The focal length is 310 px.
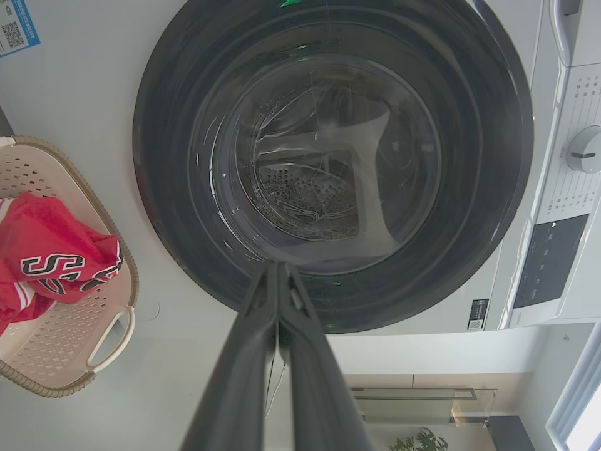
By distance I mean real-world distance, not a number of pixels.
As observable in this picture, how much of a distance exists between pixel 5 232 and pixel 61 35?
0.738 feet

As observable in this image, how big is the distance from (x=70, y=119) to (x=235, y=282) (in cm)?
30.2

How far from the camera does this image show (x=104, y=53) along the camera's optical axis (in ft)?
1.065

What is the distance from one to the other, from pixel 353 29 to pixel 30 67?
1.233 ft

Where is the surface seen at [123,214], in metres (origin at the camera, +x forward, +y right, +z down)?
(0.435, -0.259, -0.016)

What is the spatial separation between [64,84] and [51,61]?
27 mm

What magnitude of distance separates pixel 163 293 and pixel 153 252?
0.087 m

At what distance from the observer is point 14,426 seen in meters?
0.396

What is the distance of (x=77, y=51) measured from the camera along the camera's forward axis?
32.3 centimetres

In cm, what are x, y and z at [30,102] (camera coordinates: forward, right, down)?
(35.3, -33.6, -15.4)

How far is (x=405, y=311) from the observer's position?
0.408 m

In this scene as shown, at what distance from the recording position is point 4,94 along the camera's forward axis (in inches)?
13.69

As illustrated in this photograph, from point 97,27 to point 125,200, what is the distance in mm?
215

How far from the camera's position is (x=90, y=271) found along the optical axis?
12.26 inches

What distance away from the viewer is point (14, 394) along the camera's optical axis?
40.1cm

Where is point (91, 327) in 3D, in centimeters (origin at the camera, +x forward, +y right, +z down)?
(39.0, -27.5, 13.5)

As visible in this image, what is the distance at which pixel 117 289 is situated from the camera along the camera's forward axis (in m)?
0.425

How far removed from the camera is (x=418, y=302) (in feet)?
1.329
